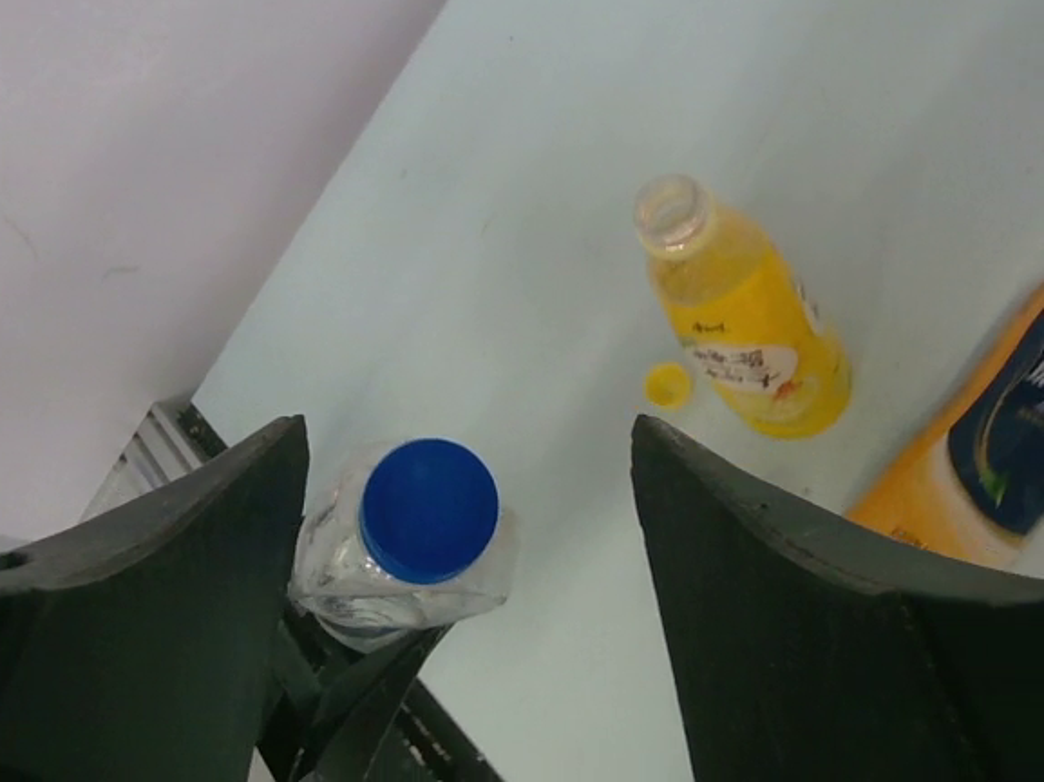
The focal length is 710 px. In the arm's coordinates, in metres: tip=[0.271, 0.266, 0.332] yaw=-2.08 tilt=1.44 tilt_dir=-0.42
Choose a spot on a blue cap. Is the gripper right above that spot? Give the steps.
Blue cap: at (431, 509)
Where the gripper would land: (803, 625)
Offset right in the picture ≈ -0.014 m
Offset up in the picture ≈ -0.012 m, after correcting for the viewing angle (in raw pixels, the point is above the landing spot)
Picture right, in the arm's axes = (cos(yaw), sin(yaw)) = (cos(-2.08), sin(-2.08)) = (-0.487, -0.873)
Picture up, in the arm's axes = (-sin(yaw), cos(yaw)) = (0.873, -0.487)
Move = offset right × picture right + offset up × picture up = -0.014 × (-0.487, -0.873) + (-0.012) × (0.873, -0.487) = (-0.004, 0.018) m
Goal = tip + move = (0.271, 0.266) + (-0.004, 0.018) = (0.267, 0.284) m
Length of the move = √((-0.004)² + 0.018²) = 0.018 m
Lined up (within 0.02 m)? 0.018 < 0.02, so yes
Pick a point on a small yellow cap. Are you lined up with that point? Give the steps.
Small yellow cap: at (668, 382)
Where the gripper would land: (803, 625)
Offset right in the picture ≈ -0.047 m
Offset up in the picture ≈ 0.155 m
Picture right, in the arm's axes = (cos(yaw), sin(yaw)) = (cos(-2.08), sin(-2.08)) = (-0.487, -0.873)
Picture up, in the arm's axes = (-sin(yaw), cos(yaw)) = (0.873, -0.487)
Move = offset right × picture right + offset up × picture up = -0.047 × (-0.487, -0.873) + 0.155 × (0.873, -0.487) = (0.158, -0.034) m
Goal = tip + move = (0.271, 0.266) + (0.158, -0.034) = (0.429, 0.232) m
Length of the move = √(0.158² + (-0.034)²) = 0.162 m
Lined up (within 0.02 m)? 0.162 ≥ 0.02, so no
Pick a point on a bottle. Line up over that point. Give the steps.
Bottle: at (744, 319)
Where the gripper would land: (803, 625)
Offset right in the picture ≈ 0.033 m, after correcting for the viewing angle (in raw pixels, the point is left of the landing spot)
Offset up in the picture ≈ 0.097 m
Picture right, in the arm's axes = (cos(yaw), sin(yaw)) = (cos(-2.08), sin(-2.08)) = (-0.487, -0.873)
Picture up, in the arm's axes = (-sin(yaw), cos(yaw)) = (0.873, -0.487)
Move = offset right × picture right + offset up × picture up = 0.033 × (-0.487, -0.873) + 0.097 × (0.873, -0.487) = (0.069, -0.076) m
Goal = tip + move = (0.271, 0.266) + (0.069, -0.076) = (0.340, 0.190) m
Length of the move = √(0.069² + (-0.076)²) = 0.103 m
Lined up to begin with (within 0.02 m)? 0.103 ≥ 0.02, so no
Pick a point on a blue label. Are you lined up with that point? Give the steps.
Blue label: at (997, 438)
Where the gripper would land: (803, 625)
Offset right in the picture ≈ 0.108 m
Offset up in the picture ≈ 0.060 m
Picture right, in the arm's axes = (cos(yaw), sin(yaw)) = (cos(-2.08), sin(-2.08)) = (-0.487, -0.873)
Picture up, in the arm's axes = (-sin(yaw), cos(yaw)) = (0.873, -0.487)
Move = offset right × picture right + offset up × picture up = 0.108 × (-0.487, -0.873) + 0.060 × (0.873, -0.487) = (0.000, -0.124) m
Goal = tip + move = (0.271, 0.266) + (0.000, -0.124) = (0.271, 0.142) m
Length of the move = √(0.000² + (-0.124)²) = 0.124 m
Lined up (within 0.02 m)? 0.124 ≥ 0.02, so no
